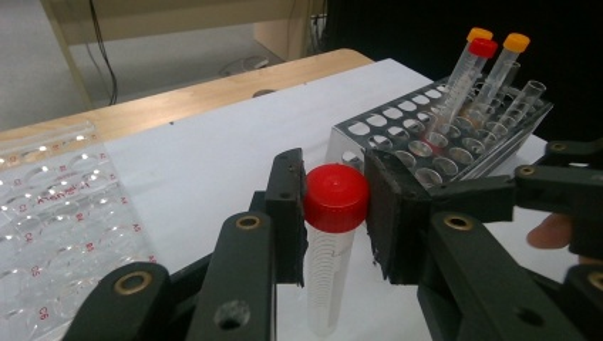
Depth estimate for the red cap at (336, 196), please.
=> The depth is 0.085 meters.
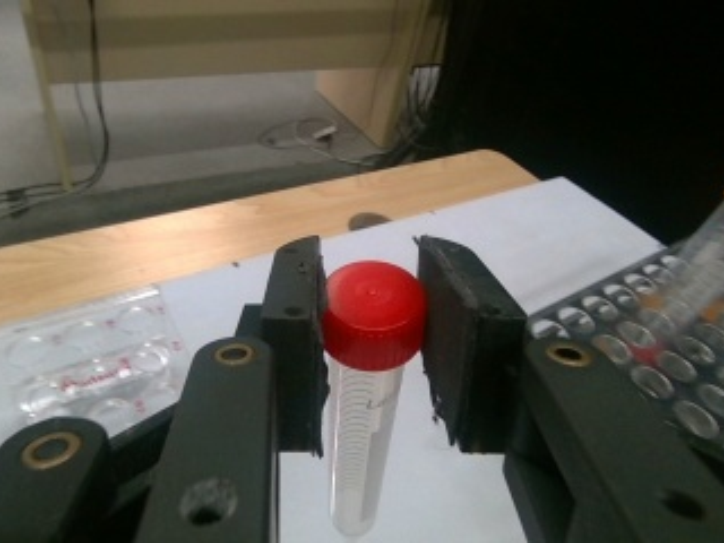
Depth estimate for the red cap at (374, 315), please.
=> The depth is 0.086 meters.
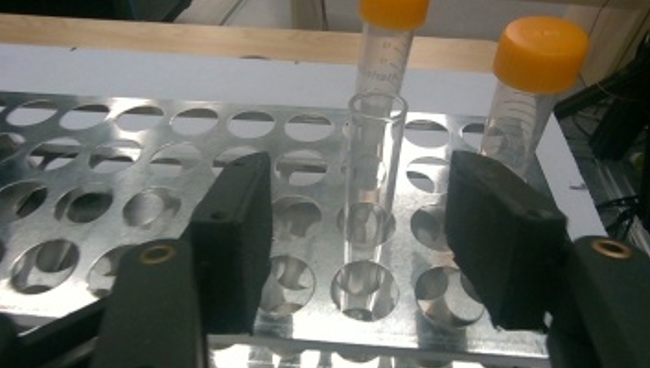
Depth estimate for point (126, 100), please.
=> The depth is 0.173 meters.
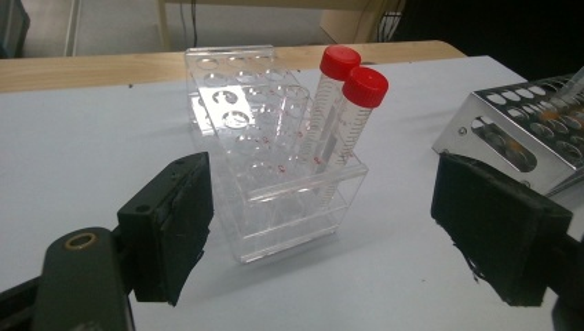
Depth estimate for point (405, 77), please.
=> The depth is 0.429 meters.
